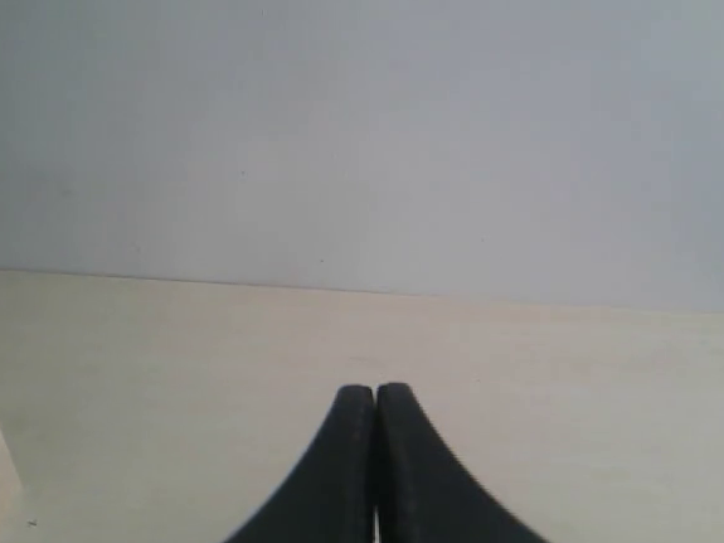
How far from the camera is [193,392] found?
2.127ft

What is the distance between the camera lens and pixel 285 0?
0.629 metres

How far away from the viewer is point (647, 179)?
68.5 cm

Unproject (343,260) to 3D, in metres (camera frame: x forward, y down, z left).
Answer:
(0.788, -0.014, 0.024)

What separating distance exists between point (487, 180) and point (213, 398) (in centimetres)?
38.3

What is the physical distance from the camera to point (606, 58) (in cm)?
62.3

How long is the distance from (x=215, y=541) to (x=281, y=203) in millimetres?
390

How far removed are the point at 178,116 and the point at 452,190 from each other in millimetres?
326

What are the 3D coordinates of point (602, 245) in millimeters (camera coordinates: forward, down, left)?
(735, -31, -285)

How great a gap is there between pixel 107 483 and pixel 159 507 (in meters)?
0.057

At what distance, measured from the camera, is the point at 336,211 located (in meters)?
0.751

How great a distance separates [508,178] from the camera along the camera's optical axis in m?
0.703

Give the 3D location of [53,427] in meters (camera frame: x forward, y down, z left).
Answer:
(0.605, 0.149, 0.295)

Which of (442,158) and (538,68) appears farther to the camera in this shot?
(442,158)

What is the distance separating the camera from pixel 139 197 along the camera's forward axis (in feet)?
2.534

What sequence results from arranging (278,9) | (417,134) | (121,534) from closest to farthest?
(121,534), (278,9), (417,134)

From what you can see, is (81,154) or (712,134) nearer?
(712,134)

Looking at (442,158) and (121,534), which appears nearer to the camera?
(121,534)

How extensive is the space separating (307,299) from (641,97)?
1.461ft

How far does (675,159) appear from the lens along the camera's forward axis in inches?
26.37

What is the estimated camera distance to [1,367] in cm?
68.0

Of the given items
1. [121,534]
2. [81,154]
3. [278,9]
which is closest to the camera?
[121,534]

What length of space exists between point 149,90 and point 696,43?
57.4cm
